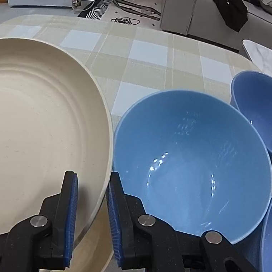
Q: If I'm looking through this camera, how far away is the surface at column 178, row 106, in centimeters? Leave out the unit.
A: 25.9
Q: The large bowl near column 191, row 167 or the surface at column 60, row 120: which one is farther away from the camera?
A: large bowl near column 191, row 167
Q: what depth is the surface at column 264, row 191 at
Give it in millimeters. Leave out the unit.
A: 200
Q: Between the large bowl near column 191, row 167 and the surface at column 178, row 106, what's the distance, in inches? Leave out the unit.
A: 3.2
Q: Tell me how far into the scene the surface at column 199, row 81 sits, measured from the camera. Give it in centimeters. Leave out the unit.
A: 42.3
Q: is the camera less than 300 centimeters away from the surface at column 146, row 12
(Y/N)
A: Y.
